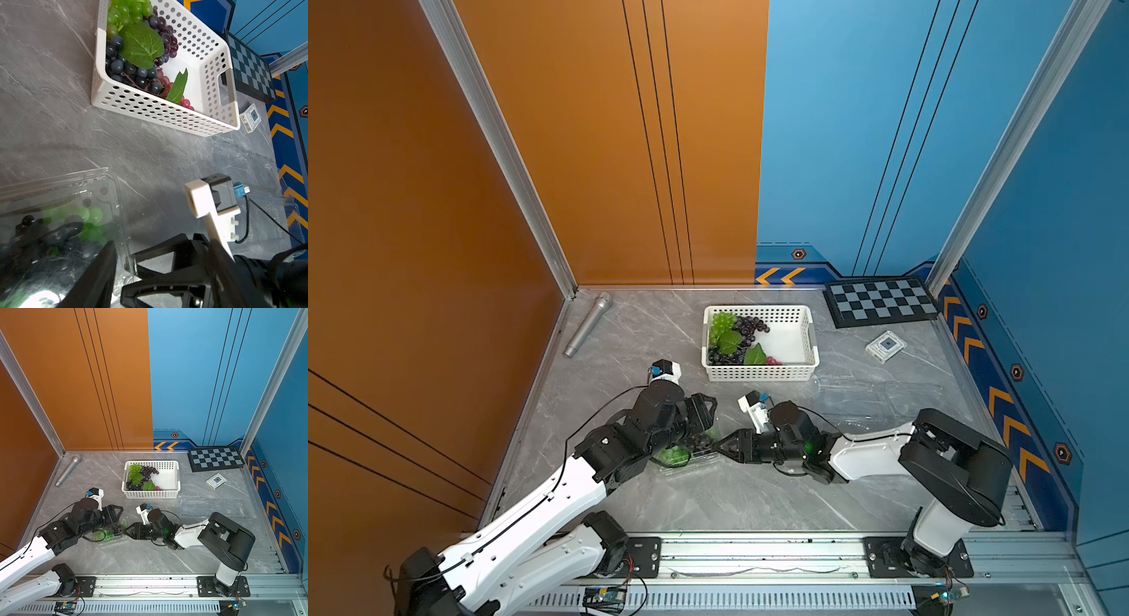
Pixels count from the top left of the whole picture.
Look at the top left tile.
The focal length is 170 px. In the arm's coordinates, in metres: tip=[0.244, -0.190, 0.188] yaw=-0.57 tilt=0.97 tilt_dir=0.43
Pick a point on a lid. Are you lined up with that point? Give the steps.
Lid: pixel (29, 192)
Where the gripper would land if lowered vertically: (84, 226)
Error right in the picture ≈ -0.062 m
Error up in the picture ≈ 0.037 m
Picture right, in the arm's axes = (cos(yaw), sin(yaw)) = (cos(-0.57), sin(-0.57)) = (0.842, -0.540)
Picture up, in the arm's axes = (-sin(yaw), cos(yaw)) = (0.540, 0.842)
Move = error right * picture right + error up * picture up = -0.062 * (0.842, -0.540) + 0.037 * (0.540, 0.842) = (-0.032, 0.065) m
New position = tip + move = (0.244, -0.190) + (-0.032, 0.065) = (0.212, -0.125) m
Length of the move = sqrt((-0.032)^2 + 0.065^2) = 0.072 m
Lined up (within 0.02 m)? 0.072 >= 0.02, so no
